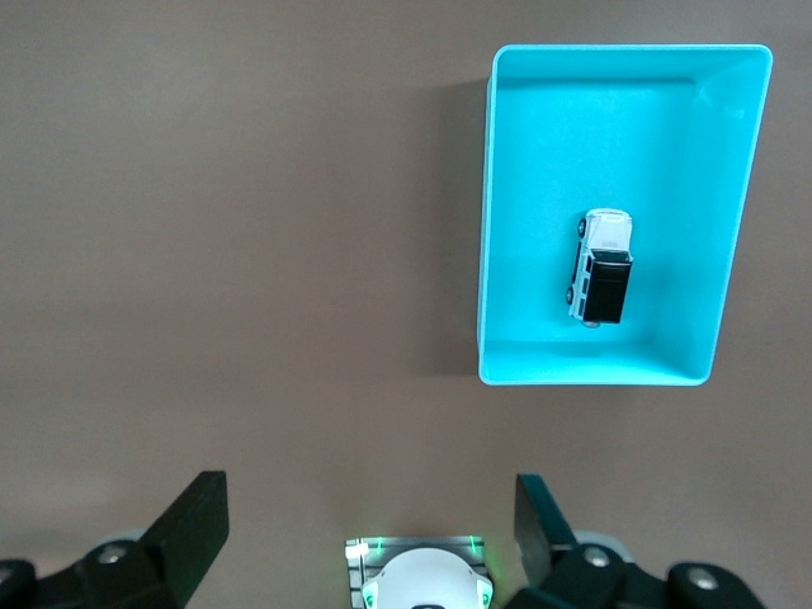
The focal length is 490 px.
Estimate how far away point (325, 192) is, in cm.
55.1
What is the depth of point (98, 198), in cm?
55.5
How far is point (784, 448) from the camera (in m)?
0.640
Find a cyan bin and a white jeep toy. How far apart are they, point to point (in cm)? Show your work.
Cyan bin: pixel (666, 141), depth: about 53.3 cm
White jeep toy: pixel (600, 267), depth: about 52.5 cm
Offset in the image plane: about 15.8 cm
Depth offset = 53.3 - 52.5 = 0.8 cm
Total distance = sqrt(offset in the image plane^2 + depth offset^2) = sqrt(15.8^2 + 0.8^2) = 15.8 cm
